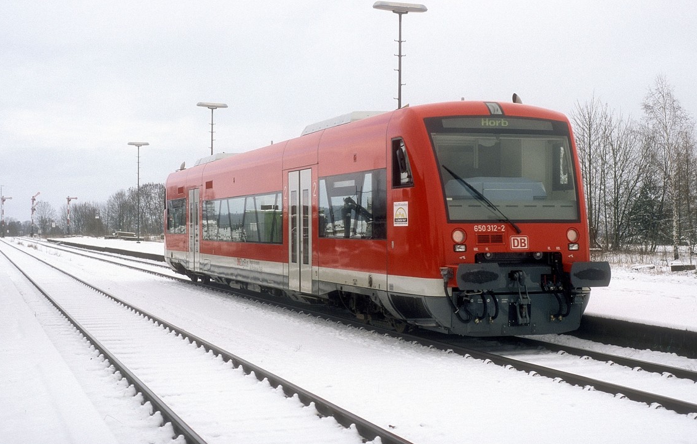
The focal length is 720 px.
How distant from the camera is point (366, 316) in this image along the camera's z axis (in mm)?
11096

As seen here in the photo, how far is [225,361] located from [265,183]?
5.93 metres

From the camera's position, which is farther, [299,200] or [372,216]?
[299,200]

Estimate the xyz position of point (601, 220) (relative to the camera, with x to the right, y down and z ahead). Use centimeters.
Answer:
(1112, -5, 3179)

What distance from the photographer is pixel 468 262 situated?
8.79m

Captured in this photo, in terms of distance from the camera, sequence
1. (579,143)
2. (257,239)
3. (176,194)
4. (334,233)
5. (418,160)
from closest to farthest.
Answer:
(418,160) < (334,233) < (257,239) < (176,194) < (579,143)

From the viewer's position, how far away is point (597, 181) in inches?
1268

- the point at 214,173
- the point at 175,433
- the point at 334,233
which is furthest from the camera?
the point at 214,173

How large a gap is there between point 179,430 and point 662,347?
612cm

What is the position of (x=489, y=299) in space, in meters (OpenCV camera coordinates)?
(1.72, 0.94, 8.78)

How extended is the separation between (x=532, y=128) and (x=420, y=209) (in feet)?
6.46

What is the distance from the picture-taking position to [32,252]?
165 feet

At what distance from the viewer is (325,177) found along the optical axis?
1149 cm

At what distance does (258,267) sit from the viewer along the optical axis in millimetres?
14319

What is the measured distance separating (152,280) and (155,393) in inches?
625

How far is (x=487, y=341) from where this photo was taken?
10.2 metres

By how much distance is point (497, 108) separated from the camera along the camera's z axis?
9378mm

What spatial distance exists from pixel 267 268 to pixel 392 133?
17.4 feet

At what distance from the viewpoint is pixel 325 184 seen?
37.6 feet

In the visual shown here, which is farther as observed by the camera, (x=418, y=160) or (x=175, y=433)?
(x=418, y=160)

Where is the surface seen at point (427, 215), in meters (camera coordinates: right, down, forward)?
(0.95, -0.08, 8.69)

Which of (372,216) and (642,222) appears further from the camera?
(642,222)

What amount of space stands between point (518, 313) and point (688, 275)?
11.4 metres
